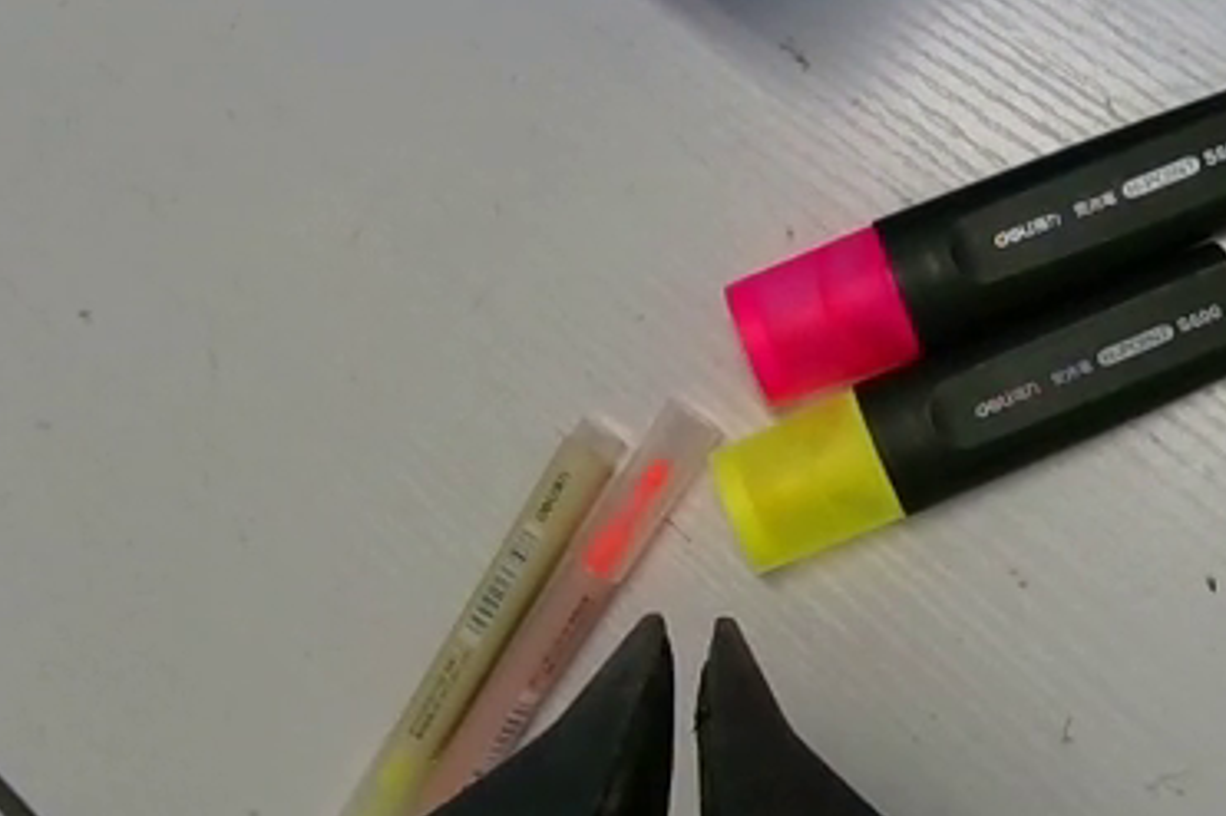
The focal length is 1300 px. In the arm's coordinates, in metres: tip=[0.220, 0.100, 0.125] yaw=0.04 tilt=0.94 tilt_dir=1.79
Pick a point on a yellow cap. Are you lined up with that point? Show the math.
Yellow cap: pixel (801, 487)
Going straight down, the gripper lands at: (842, 604)
Error right in the picture ~ -0.005 m
Error up in the picture ~ 0.023 m
Picture right, in the arm's axes = (cos(yaw), sin(yaw)) = (cos(0.04), sin(0.04)) = (0.999, 0.040)
Picture up, in the arm's axes = (-sin(yaw), cos(yaw)) = (-0.040, 0.999)
Move = error right * picture right + error up * picture up = -0.005 * (0.999, 0.040) + 0.023 * (-0.040, 0.999) = (-0.006, 0.023) m
Goal = tip + move = (0.220, 0.100) + (-0.006, 0.023) = (0.214, 0.123) m
Length of the move = sqrt((-0.006)**2 + 0.023**2) = 0.024 m
Lined up (within 0.02 m)? 0.024 >= 0.02, so no
